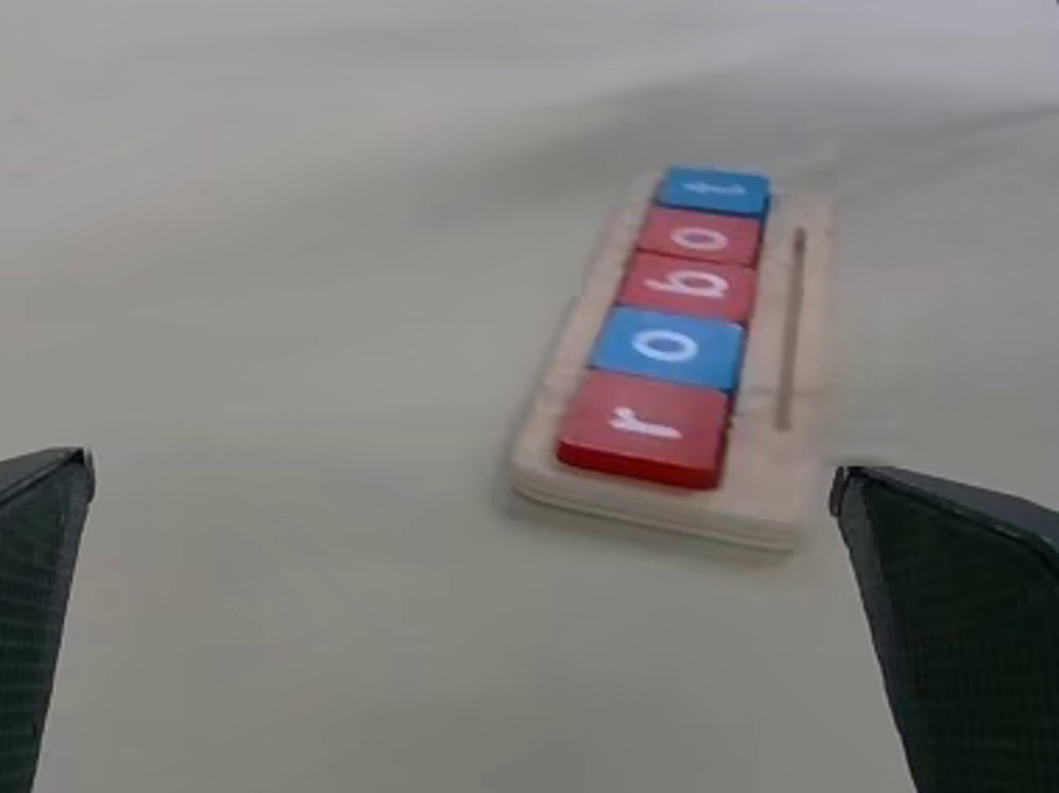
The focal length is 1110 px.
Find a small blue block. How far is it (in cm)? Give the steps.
Pixel: (711, 191)
Endpoints: (662, 184), (770, 198)
Size in the image = √((770 − 662)² + (198 − 184)²) = 109 px
True size ≈ 3.3 cm
Depth = focal length × true size ÷ size in the image = 1110 × 3.3 ÷ 109 = 33.6 cm
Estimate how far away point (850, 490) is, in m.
0.104
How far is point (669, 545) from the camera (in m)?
0.213
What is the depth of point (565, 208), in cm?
34.1
